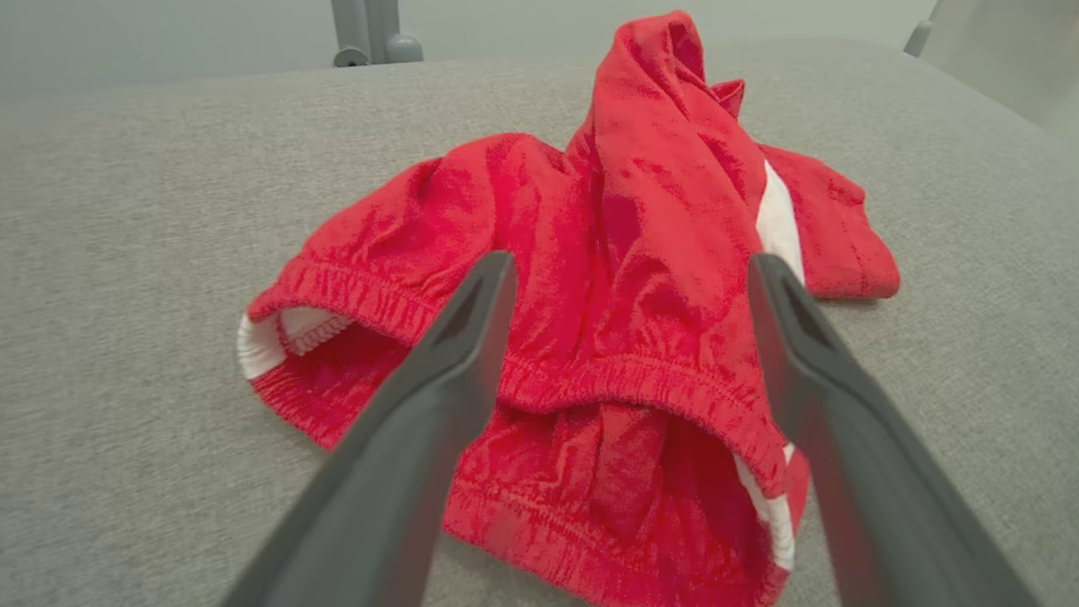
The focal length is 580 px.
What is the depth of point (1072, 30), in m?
2.768
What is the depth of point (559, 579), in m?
0.154
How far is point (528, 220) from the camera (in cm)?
22.3
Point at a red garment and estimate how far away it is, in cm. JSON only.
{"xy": [632, 473], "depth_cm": 16.9}
